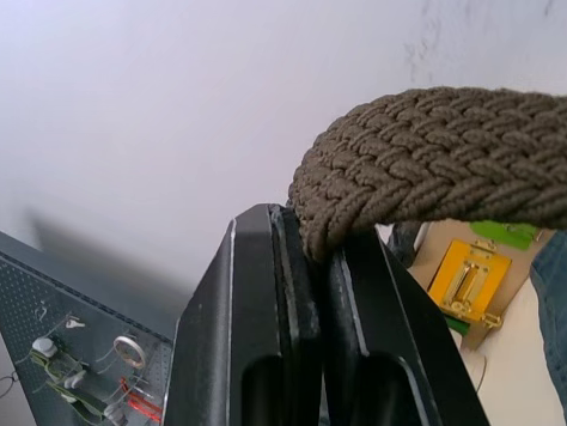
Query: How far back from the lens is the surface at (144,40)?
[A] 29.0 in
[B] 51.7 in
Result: [A] 29.0 in
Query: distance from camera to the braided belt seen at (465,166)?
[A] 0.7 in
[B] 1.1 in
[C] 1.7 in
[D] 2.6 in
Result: [D] 2.6 in
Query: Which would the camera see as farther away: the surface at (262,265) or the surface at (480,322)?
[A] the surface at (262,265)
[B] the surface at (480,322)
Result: [B] the surface at (480,322)
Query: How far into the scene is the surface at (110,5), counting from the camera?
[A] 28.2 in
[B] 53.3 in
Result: [A] 28.2 in
